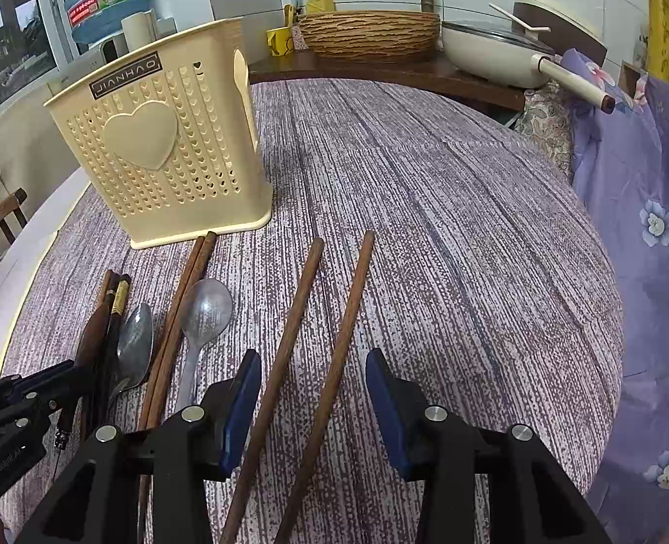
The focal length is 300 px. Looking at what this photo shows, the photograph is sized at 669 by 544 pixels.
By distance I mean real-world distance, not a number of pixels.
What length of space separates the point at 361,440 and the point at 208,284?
124mm

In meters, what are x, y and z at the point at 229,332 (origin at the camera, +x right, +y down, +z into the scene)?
(-0.062, 0.036, 0.169)

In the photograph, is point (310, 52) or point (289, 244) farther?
point (310, 52)

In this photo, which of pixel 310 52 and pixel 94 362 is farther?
pixel 310 52

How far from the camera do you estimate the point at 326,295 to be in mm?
183

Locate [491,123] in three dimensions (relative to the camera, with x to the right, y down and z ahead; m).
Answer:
(0.224, -0.209, 0.347)

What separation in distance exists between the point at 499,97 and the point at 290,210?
566 millimetres

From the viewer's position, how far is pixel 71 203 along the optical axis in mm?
310

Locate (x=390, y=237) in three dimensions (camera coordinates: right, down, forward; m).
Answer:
(0.040, -0.024, 0.211)

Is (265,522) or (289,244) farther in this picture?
(289,244)

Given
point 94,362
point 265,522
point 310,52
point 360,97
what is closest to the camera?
point 265,522

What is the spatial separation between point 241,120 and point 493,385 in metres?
0.210

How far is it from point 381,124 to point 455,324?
27.5cm

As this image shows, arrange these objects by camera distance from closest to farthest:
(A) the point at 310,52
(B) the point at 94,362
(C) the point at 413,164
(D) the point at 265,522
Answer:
(D) the point at 265,522, (B) the point at 94,362, (C) the point at 413,164, (A) the point at 310,52

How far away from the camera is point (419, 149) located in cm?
29.2

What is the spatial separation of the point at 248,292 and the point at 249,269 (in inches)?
0.80

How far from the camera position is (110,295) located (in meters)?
0.184

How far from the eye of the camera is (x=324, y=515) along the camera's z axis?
0.338 ft

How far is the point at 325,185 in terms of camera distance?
25.7 cm

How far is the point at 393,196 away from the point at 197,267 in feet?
0.535

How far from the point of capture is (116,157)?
0.512 ft

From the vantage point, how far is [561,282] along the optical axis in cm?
17.4

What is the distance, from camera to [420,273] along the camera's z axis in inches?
7.44
